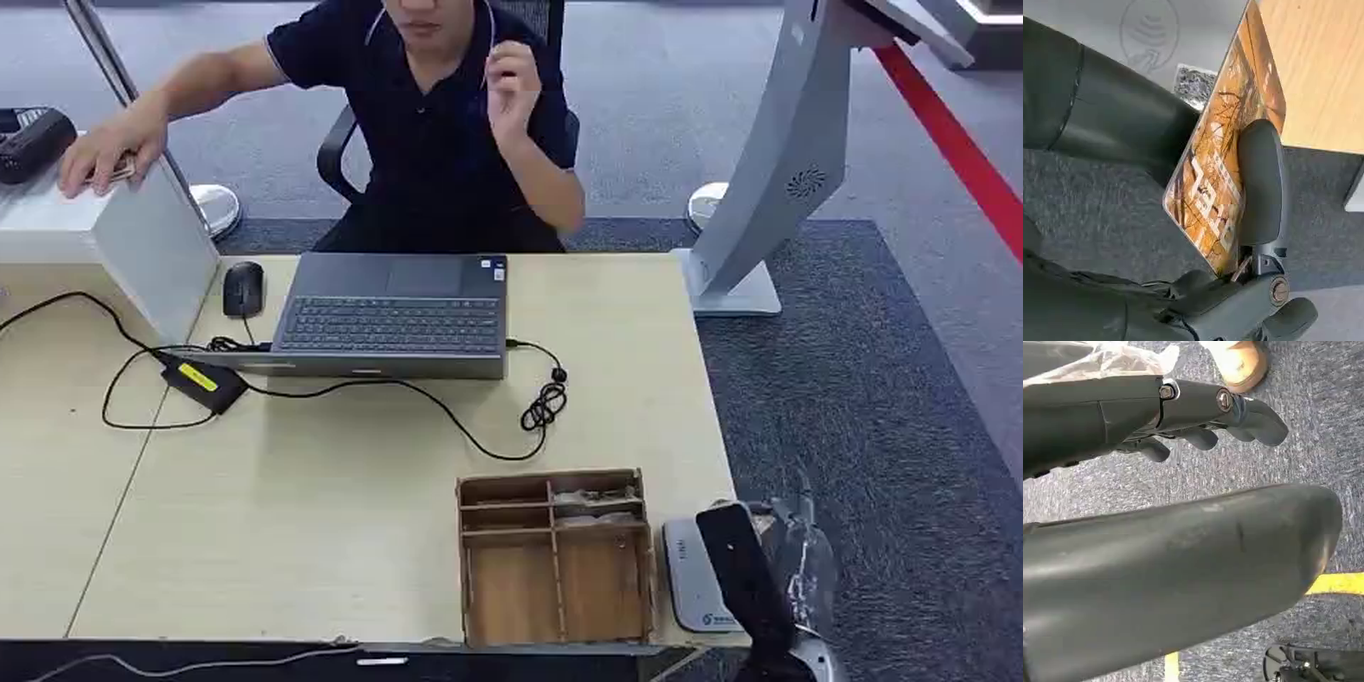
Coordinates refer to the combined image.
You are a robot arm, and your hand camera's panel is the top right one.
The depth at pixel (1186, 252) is 1.37 meters.
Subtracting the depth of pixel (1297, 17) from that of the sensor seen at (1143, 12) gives -0.04 meters.
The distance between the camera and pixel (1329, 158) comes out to 1.22 meters.
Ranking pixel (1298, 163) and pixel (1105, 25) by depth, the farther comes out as pixel (1298, 163).
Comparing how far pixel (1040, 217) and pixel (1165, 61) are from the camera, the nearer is pixel (1165, 61).
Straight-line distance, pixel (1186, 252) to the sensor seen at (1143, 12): 1.25 meters.
